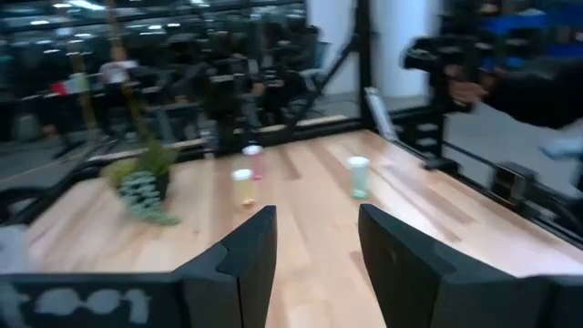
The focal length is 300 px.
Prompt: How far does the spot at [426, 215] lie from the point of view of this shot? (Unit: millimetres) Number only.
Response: 406

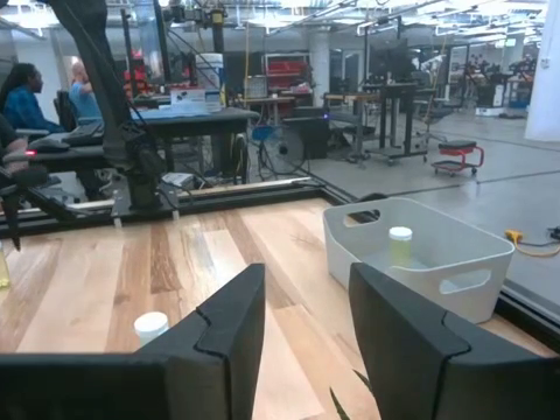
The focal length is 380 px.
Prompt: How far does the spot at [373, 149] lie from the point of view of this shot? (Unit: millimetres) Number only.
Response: 4298

